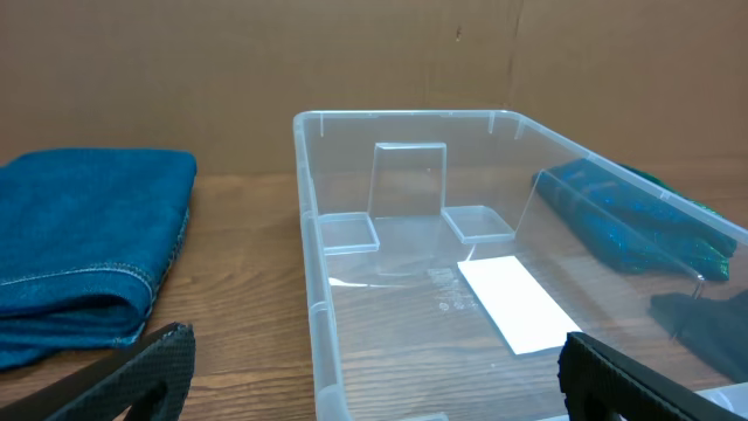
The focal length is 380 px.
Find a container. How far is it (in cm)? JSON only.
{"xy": [437, 188], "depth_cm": 48.6}
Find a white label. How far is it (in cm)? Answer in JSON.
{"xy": [533, 323], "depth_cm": 34.0}
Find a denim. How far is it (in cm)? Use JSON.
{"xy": [95, 202], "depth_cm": 38.4}
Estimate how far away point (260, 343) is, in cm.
30.8
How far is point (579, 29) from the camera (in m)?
0.607
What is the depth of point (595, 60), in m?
0.639
